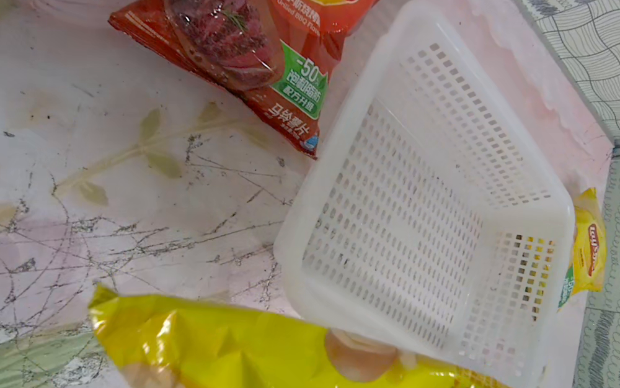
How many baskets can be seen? There is one basket.
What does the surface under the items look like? Pale, with a leaf pattern and dark scratches
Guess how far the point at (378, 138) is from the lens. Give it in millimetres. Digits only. 444
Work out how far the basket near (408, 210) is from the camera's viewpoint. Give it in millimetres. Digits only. 464
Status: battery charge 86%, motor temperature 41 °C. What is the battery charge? The battery charge is 86%.
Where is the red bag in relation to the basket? Next to it
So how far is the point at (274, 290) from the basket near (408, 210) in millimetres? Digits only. 177
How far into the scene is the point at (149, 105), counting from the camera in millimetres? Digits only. 335
